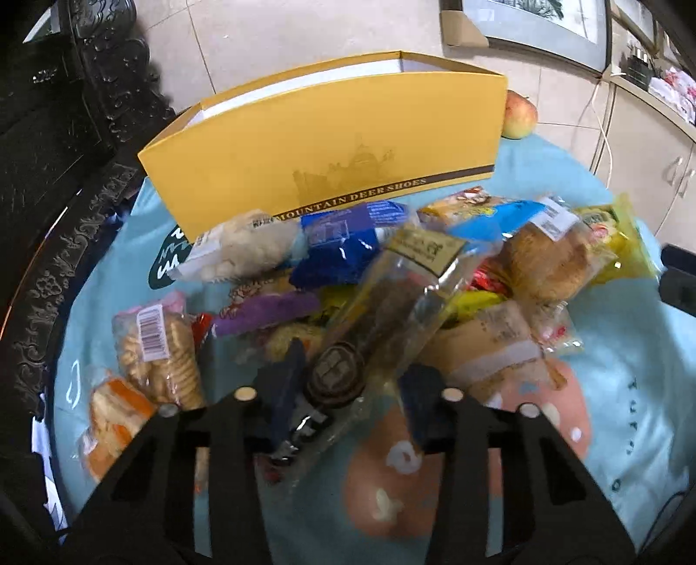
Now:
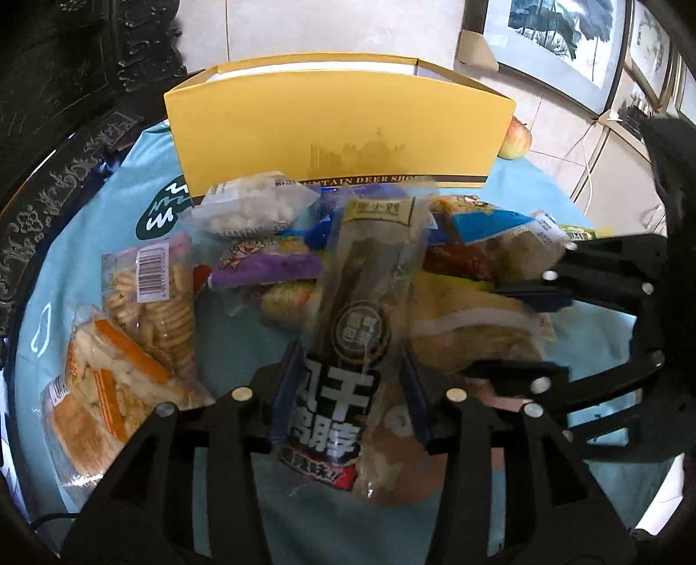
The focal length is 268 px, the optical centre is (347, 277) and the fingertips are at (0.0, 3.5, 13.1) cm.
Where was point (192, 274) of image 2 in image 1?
[190, 328]
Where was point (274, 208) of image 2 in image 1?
[258, 250]
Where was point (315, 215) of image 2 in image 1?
[306, 246]
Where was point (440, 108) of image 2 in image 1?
[422, 102]
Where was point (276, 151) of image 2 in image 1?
[259, 184]
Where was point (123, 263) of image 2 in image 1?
[128, 324]
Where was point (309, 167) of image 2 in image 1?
[298, 194]
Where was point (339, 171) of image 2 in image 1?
[330, 191]
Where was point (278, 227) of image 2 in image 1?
[264, 269]
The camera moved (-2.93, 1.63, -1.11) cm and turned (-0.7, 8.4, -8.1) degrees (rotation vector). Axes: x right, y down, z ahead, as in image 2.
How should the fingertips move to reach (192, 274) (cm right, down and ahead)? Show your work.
Same point in image 1: (190, 328)
Lens distortion: too large to triangulate
Estimated depth ≈ 14.2 cm
Right of the camera ≈ -9.3 cm
Down from the camera ≈ -0.2 cm
Offset = (right, down, depth) - fingertips = (-9.3, -0.2, 14.2) - (0.0, 3.5, 13.1) = (-9.3, -3.7, 1.1) cm
Between the fingers? no
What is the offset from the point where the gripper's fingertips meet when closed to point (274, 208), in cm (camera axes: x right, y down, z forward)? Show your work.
Same point in image 1: (258, 250)
Lens distortion: small
With the camera's turn undone = (258, 250) rotated by (0.7, -8.4, 8.1) degrees = (217, 229)
Parallax in x = 217 - 274 = -57 px
Pixels from centre = 217 - 347 = -130 px
Depth = (focal length × move right - pixels from centre × move ahead) / parallax = (268 × (-2.93) - (-130) × (-1.11)) / (-57) = (-785.24 - 144.3) / (-57) = -929.54 / (-57) = 16.3 cm
Right of the camera ≈ -4.6 cm
Down from the camera ≈ -4.4 cm
Offset = (right, down, depth) - fingertips = (-4.6, -4.4, 16.3) - (0.0, 3.5, 13.1) = (-4.6, -7.9, 3.2) cm
Between the fingers? no
